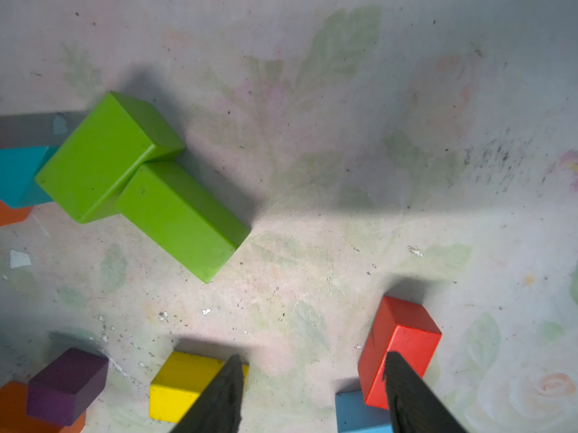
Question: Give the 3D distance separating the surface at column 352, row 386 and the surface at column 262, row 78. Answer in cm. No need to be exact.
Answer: 21

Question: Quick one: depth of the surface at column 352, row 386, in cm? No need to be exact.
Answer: 18

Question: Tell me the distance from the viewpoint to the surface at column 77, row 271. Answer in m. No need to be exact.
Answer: 0.18

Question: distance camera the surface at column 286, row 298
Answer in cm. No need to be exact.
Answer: 17

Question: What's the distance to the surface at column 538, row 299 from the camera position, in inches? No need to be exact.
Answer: 6

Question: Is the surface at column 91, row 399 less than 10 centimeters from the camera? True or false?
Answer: False.

